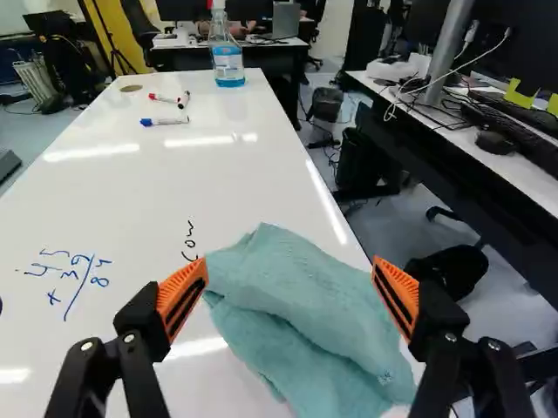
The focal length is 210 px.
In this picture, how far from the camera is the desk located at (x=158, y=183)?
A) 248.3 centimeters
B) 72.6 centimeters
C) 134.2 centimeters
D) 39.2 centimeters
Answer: D)
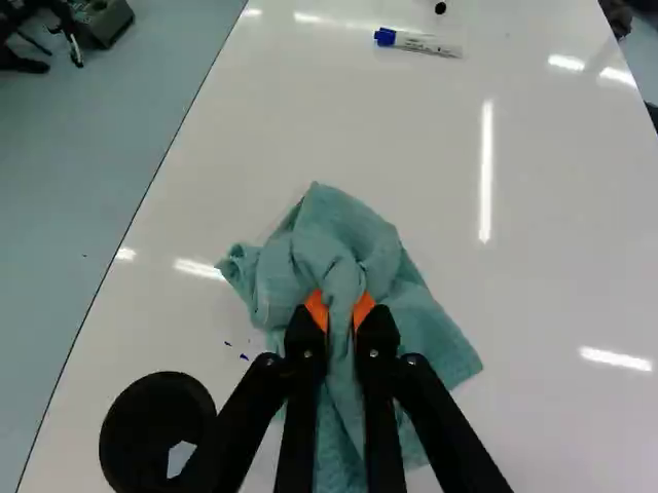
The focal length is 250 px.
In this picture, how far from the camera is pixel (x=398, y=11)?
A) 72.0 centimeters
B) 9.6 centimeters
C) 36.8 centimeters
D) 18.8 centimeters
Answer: C)
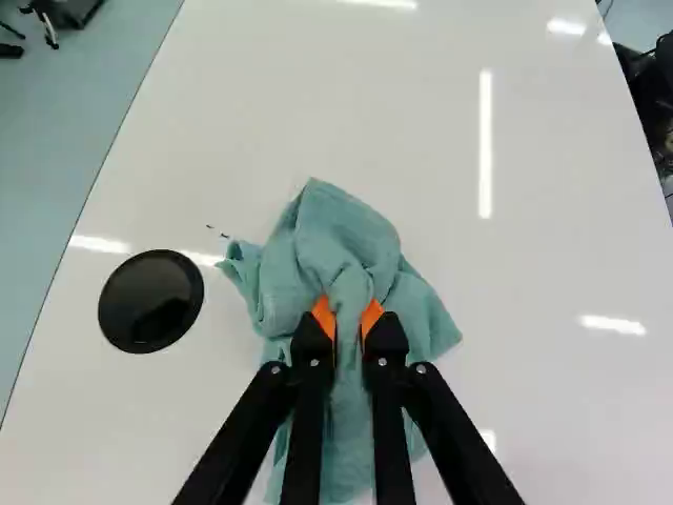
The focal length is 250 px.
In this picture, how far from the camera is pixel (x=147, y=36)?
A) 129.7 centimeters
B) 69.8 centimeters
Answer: A)
